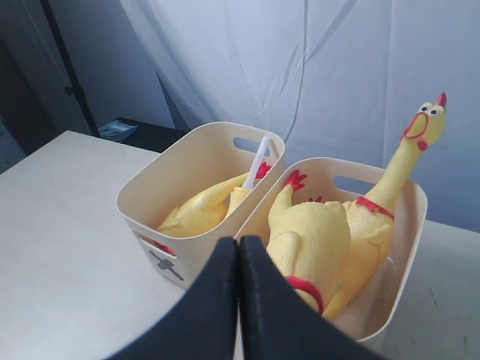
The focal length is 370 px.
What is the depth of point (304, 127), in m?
0.780
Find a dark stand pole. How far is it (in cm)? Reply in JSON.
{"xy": [77, 91], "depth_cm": 104.6}
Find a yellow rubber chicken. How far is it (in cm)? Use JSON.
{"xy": [309, 243], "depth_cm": 35.9}
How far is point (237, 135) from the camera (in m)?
0.643
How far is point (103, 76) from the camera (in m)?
1.313
